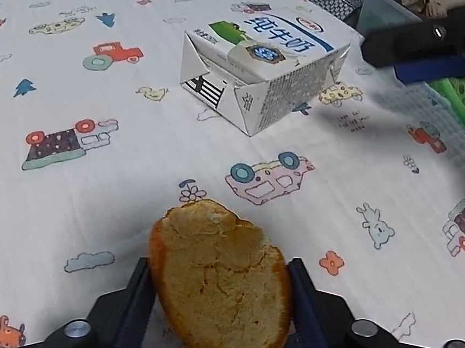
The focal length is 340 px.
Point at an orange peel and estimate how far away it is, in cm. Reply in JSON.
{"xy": [222, 291], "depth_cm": 10.3}
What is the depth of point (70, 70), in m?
0.207
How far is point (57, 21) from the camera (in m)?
0.249
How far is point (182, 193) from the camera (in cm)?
16.1
